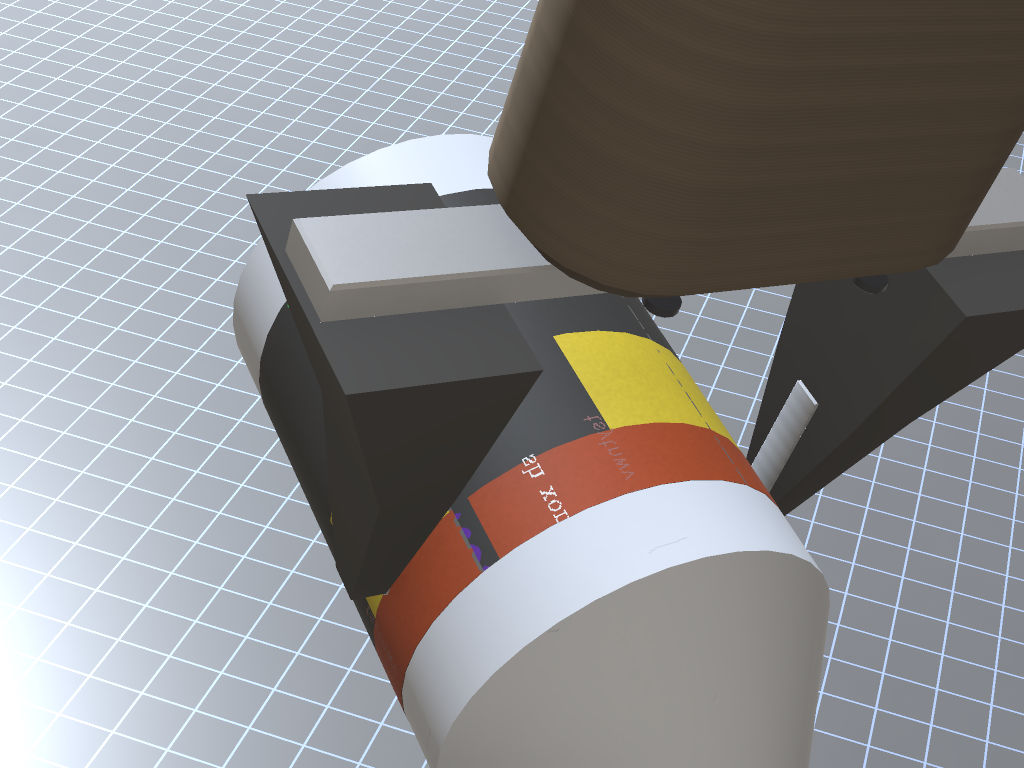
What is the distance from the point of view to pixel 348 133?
98.1 centimetres

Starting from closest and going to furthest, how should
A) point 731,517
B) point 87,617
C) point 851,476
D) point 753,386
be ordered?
point 731,517
point 87,617
point 851,476
point 753,386

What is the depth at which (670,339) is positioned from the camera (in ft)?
2.720

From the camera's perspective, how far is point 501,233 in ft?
0.699

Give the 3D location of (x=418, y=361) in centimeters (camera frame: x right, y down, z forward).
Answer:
(-1.1, -0.3, 20.1)

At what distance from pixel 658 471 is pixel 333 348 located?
6.8cm

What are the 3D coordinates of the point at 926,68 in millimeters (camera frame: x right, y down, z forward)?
(48, -36, 194)

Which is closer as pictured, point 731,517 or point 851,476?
point 731,517

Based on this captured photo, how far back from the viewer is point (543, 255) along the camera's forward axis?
209 mm

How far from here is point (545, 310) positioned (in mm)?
268

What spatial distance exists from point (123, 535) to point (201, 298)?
0.182 metres

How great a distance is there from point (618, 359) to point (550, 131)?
2.85 inches

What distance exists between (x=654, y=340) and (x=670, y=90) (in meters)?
0.095

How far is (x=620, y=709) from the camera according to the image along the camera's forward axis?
0.234 metres

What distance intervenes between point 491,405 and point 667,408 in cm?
5.8

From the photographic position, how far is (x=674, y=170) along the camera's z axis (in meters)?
0.192

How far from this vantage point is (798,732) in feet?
0.804

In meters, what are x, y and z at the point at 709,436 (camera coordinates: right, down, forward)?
(0.031, 0.008, 0.262)

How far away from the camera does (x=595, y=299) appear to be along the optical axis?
0.275 metres

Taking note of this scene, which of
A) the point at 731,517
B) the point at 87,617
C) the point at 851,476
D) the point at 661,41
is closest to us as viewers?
the point at 661,41

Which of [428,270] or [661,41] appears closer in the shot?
[661,41]

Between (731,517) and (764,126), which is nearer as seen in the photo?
(764,126)

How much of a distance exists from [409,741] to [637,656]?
1.206ft
